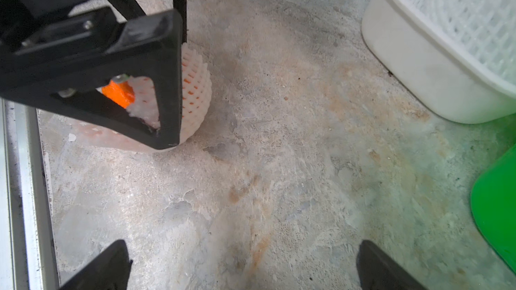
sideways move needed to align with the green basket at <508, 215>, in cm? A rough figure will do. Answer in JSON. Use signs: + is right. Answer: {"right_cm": 17}
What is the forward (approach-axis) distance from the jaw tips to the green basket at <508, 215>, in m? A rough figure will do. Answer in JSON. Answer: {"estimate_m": 0.05}
